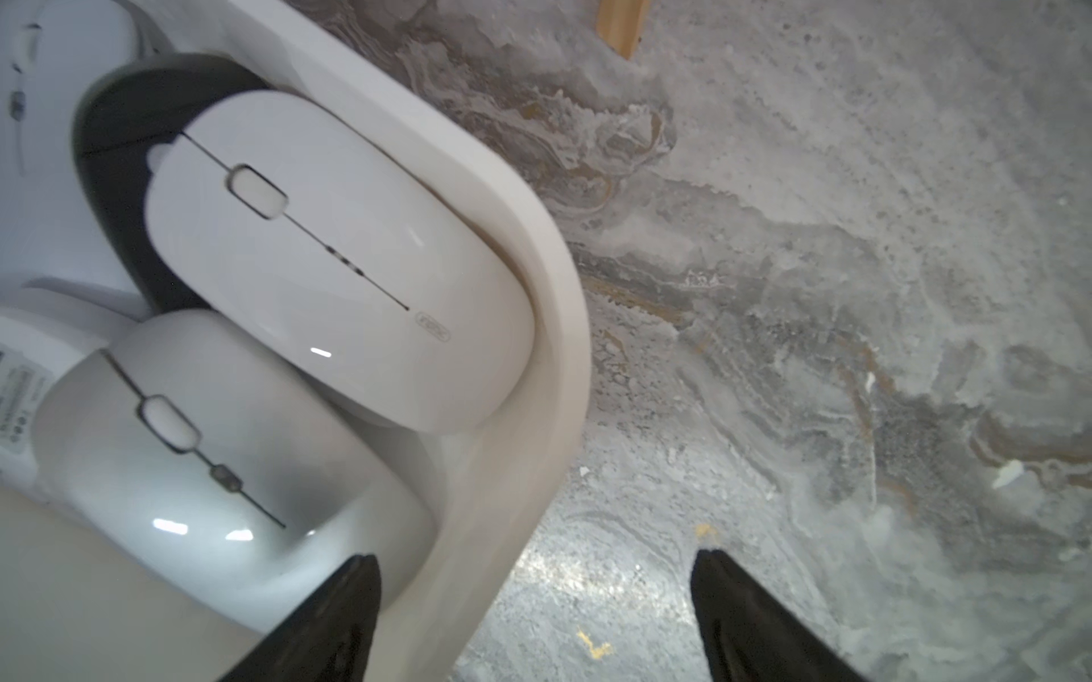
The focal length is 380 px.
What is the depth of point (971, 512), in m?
0.14
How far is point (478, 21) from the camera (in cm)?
13.6
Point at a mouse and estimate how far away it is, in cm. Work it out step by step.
Position in the image: (293, 225)
Opposite edges: (275, 351), (411, 175)
Span in the image = √((411 − 275)² + (351 − 175)²) = 222 px
Real span ≈ 5.6 cm
Distance from the camera = focal length × real span / span in the image = 380 × 5.6 / 222 = 9.6 cm
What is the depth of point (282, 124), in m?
0.10
